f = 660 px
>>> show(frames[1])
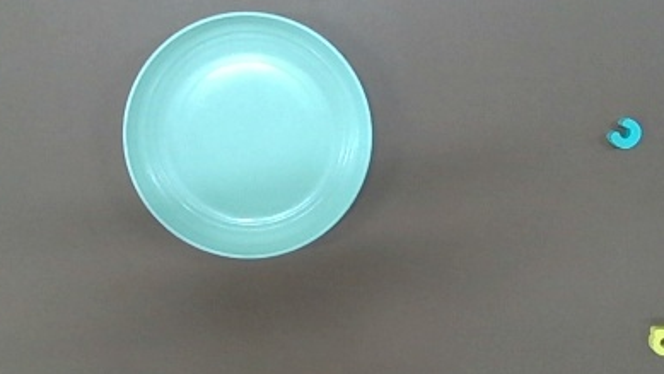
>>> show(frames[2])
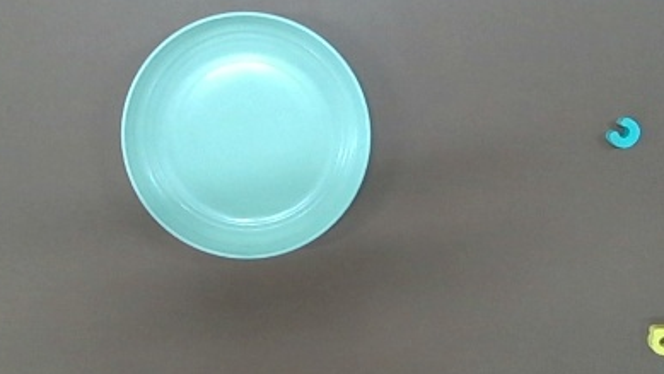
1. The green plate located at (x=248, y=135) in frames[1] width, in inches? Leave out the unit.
7.8
